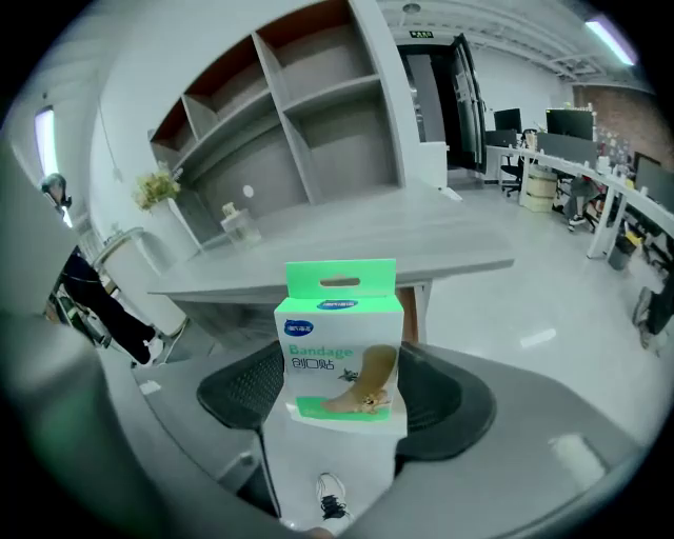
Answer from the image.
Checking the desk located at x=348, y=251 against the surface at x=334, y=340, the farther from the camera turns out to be the desk located at x=348, y=251.
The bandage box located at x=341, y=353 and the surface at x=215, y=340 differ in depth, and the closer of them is the bandage box located at x=341, y=353.
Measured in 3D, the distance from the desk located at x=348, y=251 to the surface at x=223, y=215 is 73.5 cm.
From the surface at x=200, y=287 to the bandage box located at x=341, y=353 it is 29.7 cm.
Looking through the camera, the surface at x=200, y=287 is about 23.5 cm away.
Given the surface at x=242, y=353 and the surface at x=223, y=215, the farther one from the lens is the surface at x=223, y=215.
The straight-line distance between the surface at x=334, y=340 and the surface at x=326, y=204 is 38.7 cm.
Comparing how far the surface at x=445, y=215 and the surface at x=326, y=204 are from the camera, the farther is the surface at x=326, y=204.
